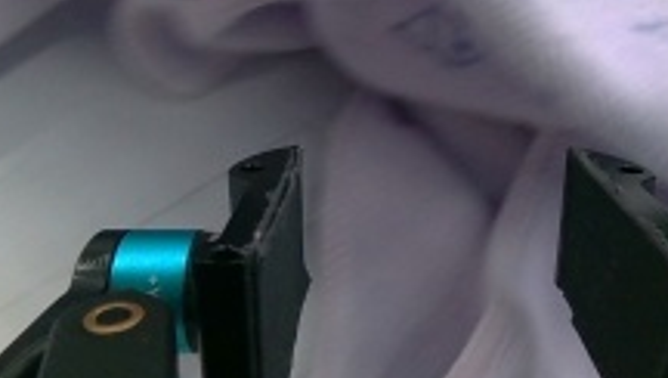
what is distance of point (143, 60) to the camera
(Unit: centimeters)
around 17.3 cm
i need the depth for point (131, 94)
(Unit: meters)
around 0.171 m
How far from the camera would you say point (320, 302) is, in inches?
around 5.3 in
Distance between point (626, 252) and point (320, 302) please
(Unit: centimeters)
around 6.9 cm
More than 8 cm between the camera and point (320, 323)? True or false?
true
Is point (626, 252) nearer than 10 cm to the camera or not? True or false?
true
